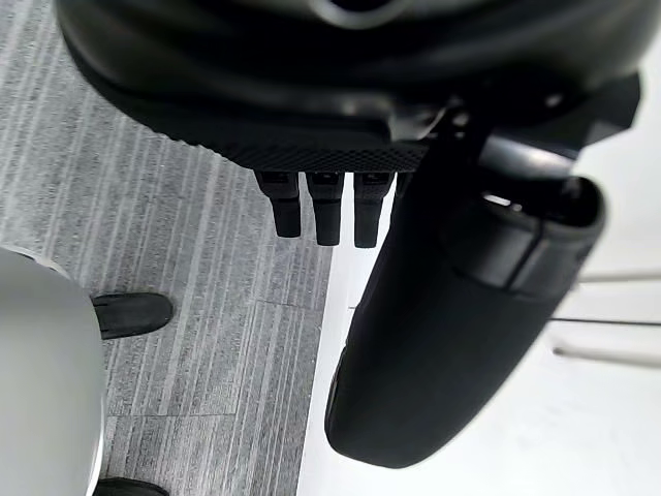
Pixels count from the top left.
[INFO] direct distance pixel (358,443)–pixel (245,340) (centimetres): 56.1
[INFO] pixel (38,454) depth value (centimetres): 14.0
[INFO] pixel (489,278) z-depth (centimetres): 4.3
[INFO] range to pixel (245,340) (centimetres): 58.7
[INFO] depth of pixel (316,343) (centimetres): 66.1
[INFO] pixel (358,443) distance to camera (centimetres): 7.1
[INFO] farthest of pixel (185,437) and pixel (8,236): pixel (185,437)
